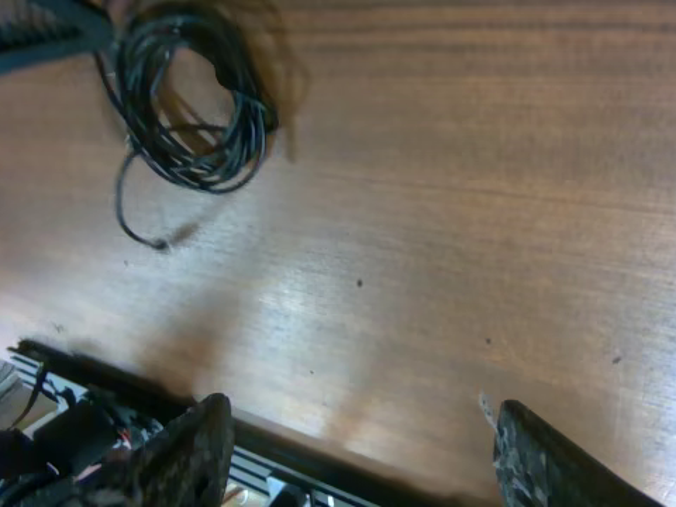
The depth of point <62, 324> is 55 cm.
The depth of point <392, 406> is 33 cm.
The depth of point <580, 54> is 19 cm.
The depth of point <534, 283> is 24 cm.
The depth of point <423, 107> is 23 cm.
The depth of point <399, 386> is 32 cm.
